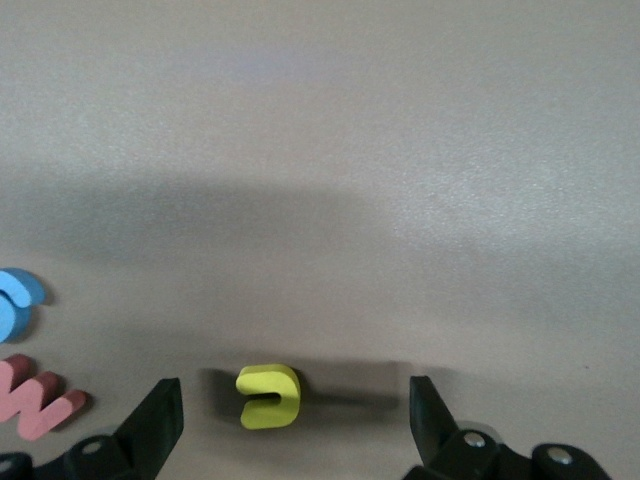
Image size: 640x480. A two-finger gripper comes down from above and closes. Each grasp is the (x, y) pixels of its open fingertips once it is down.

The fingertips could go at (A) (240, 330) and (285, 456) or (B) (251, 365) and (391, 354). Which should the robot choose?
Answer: A

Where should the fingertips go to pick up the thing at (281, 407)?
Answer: [[216, 394], [327, 391]]

